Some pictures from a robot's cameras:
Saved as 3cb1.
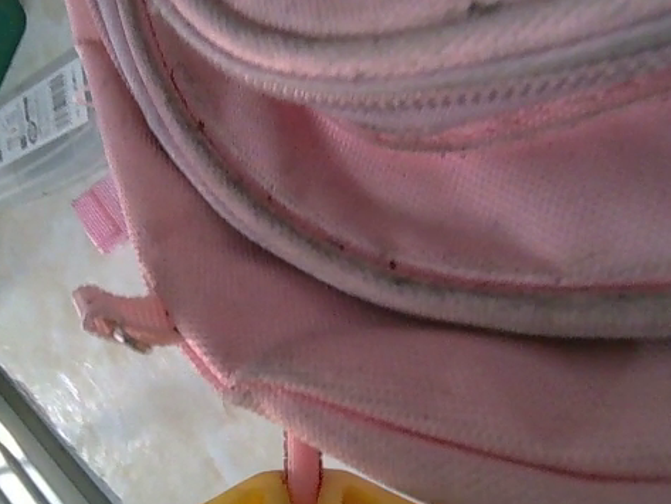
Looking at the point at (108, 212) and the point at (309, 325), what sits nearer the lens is the point at (309, 325).
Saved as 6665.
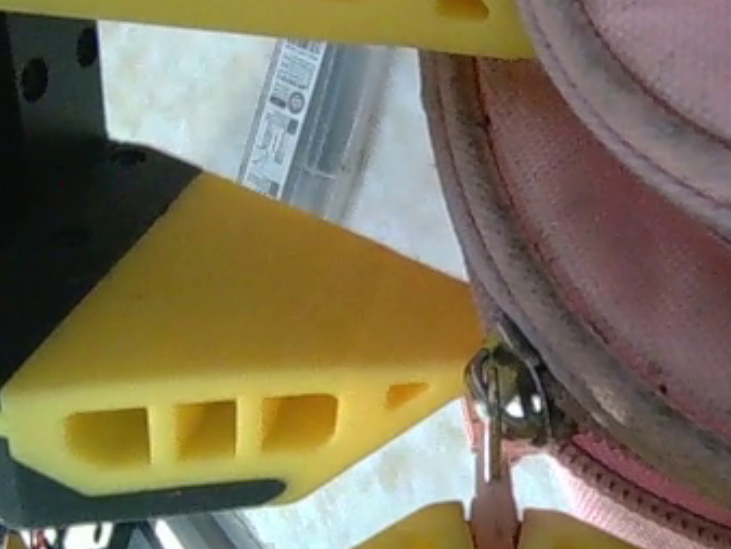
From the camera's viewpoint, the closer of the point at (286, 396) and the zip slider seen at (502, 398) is the zip slider seen at (502, 398).
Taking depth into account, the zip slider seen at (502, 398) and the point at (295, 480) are 4.0 centimetres apart.
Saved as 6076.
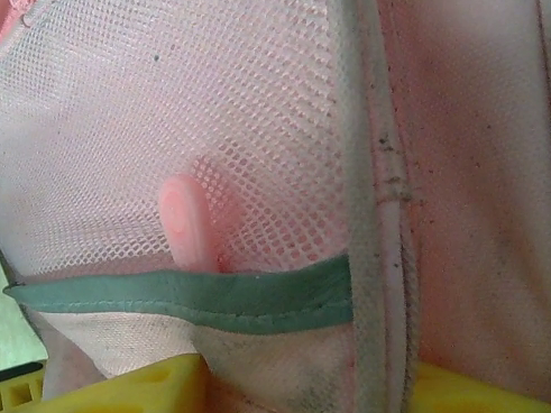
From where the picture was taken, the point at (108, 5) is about 10.6 centimetres away.
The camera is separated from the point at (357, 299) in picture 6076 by 6.2 centimetres.
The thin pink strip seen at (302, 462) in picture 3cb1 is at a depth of 8.1 centimetres.
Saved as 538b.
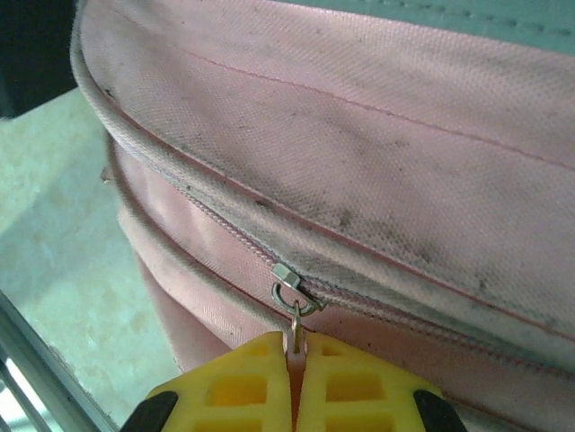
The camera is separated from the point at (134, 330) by 24.0 centimetres.
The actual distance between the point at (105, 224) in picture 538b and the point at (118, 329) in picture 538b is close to 8.0 centimetres.
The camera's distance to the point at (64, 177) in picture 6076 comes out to 13.3 centimetres.
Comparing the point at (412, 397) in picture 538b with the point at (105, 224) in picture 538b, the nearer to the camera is the point at (412, 397) in picture 538b.
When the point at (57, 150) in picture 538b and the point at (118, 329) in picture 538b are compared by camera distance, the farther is the point at (57, 150) in picture 538b.
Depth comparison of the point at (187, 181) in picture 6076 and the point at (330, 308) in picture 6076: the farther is the point at (187, 181) in picture 6076.
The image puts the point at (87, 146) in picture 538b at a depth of 29.7 centimetres.
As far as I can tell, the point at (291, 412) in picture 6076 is 7.1 centimetres from the camera.
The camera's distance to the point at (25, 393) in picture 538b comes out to 27.5 centimetres.
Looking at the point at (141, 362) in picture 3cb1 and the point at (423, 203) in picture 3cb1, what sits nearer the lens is the point at (423, 203) in picture 3cb1.
